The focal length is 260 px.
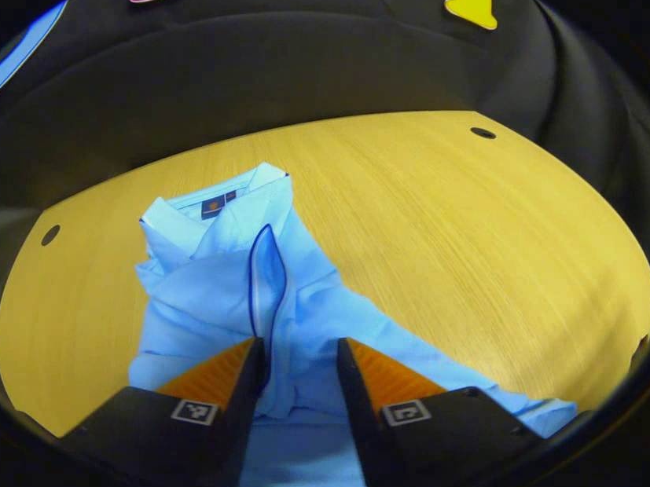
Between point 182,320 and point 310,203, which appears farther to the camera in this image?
point 310,203

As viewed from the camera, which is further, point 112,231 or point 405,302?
point 112,231

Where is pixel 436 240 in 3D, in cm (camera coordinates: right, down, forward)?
(9.7, -0.2, 20.3)

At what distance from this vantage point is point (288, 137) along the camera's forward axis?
13.93 inches

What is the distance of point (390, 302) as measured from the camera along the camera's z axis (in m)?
0.169

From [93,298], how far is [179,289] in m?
0.125

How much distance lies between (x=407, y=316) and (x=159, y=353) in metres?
0.175

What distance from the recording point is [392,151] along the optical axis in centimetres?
31.3

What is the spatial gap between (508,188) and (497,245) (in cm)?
12.5

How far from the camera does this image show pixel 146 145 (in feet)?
0.983

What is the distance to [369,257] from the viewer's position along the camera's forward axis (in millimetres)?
197

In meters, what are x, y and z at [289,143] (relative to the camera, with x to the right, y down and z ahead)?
(-0.049, -0.167, 0.339)

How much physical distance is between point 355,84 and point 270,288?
1.246ft

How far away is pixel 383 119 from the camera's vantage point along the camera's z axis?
0.390 meters

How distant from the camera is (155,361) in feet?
0.403

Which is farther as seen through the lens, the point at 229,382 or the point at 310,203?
the point at 310,203

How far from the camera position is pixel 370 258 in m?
0.196

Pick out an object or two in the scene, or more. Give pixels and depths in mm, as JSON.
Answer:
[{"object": "light blue cotton shirt", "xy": [209, 292], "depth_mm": 158}, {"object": "yellow wooden table", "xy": [468, 205], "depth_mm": 232}]
